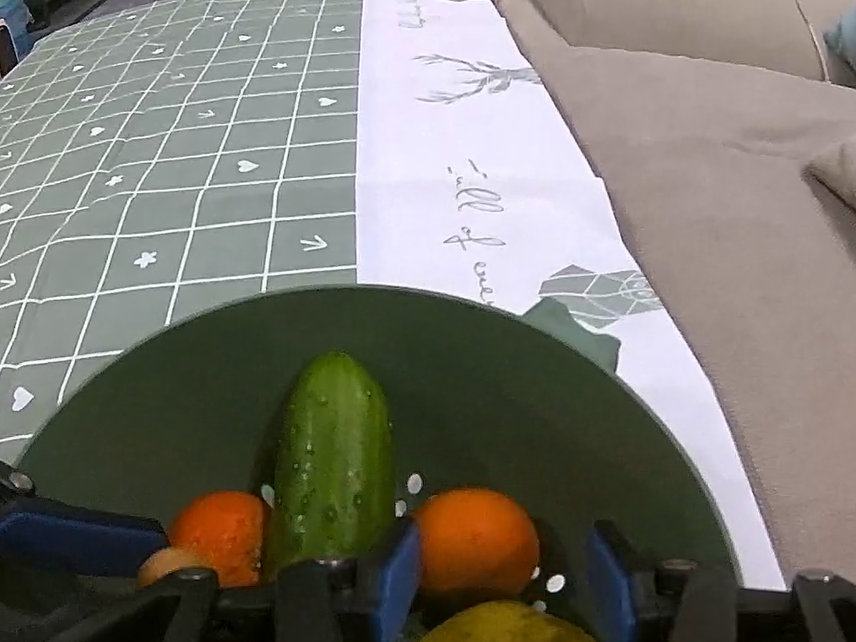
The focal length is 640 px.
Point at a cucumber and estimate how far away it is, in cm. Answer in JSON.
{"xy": [335, 461], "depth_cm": 17.2}
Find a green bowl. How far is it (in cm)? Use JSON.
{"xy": [495, 403], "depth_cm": 19.7}
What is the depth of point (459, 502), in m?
0.182
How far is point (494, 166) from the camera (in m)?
0.393
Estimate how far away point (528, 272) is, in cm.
32.7
